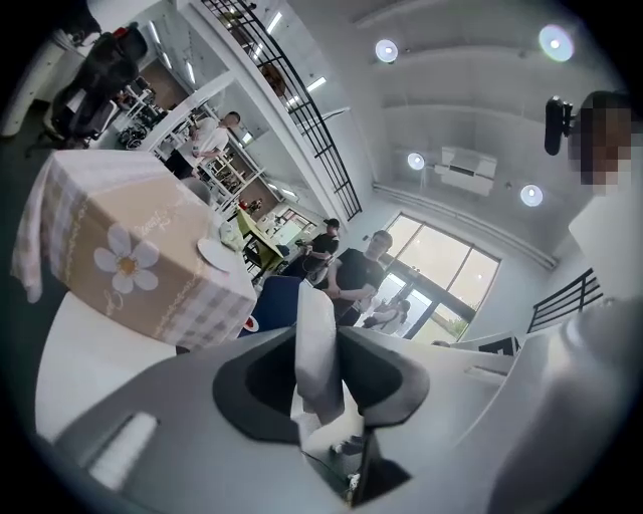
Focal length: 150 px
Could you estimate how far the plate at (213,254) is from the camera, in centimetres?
44.1
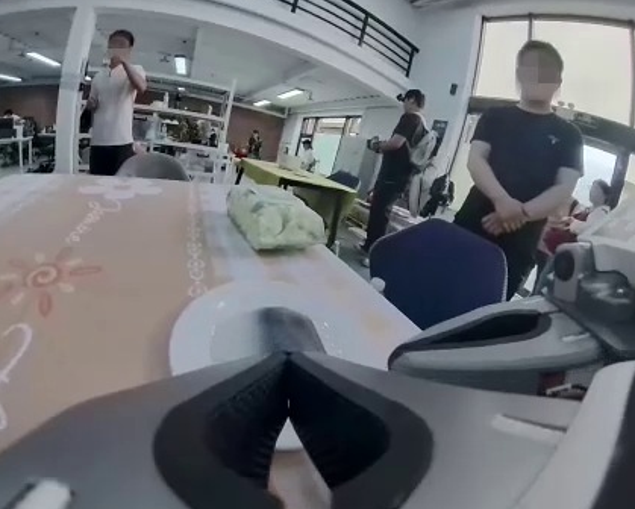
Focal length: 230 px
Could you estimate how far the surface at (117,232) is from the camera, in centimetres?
22.9
